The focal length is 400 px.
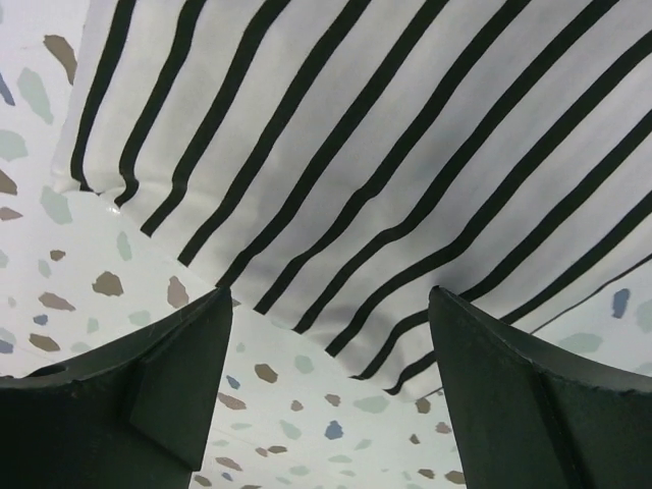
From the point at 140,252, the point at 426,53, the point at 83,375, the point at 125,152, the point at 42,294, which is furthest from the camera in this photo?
the point at 42,294

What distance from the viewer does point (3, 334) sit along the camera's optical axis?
244 mm

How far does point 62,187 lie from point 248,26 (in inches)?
4.04

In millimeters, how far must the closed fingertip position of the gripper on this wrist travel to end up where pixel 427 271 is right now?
40

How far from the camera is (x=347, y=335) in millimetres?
180

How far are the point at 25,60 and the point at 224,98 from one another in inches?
3.40

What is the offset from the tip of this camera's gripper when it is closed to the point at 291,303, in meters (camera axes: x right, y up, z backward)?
(-0.017, -0.005, -0.028)

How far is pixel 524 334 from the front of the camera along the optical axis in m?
0.098

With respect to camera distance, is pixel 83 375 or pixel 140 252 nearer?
pixel 83 375

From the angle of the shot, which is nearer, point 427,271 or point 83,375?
point 83,375

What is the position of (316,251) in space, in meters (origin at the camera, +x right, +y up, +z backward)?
(-0.007, 0.000, -0.162)

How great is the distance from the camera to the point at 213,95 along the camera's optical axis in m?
0.135

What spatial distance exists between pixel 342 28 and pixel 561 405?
0.116 metres

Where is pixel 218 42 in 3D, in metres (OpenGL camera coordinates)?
(-0.037, 0.066, -0.126)

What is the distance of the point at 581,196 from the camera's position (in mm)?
135

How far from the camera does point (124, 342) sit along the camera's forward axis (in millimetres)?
93

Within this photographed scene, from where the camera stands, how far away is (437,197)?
0.470ft

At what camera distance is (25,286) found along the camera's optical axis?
0.719 feet

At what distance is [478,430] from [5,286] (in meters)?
0.253

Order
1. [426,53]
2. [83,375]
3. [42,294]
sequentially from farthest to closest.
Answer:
[42,294] > [426,53] > [83,375]

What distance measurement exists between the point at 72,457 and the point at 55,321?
0.209 metres

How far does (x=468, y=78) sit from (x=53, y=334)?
261mm

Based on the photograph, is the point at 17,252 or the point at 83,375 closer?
the point at 83,375

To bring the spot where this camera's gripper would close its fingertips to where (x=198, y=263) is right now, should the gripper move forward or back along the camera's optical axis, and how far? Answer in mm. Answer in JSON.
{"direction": "forward", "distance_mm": 23}

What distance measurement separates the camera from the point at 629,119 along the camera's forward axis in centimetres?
12.4

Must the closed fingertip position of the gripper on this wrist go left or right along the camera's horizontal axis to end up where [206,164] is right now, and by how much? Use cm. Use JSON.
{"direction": "left", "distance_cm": 4.6}

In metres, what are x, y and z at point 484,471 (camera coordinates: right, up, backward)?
(0.037, -0.054, -0.097)
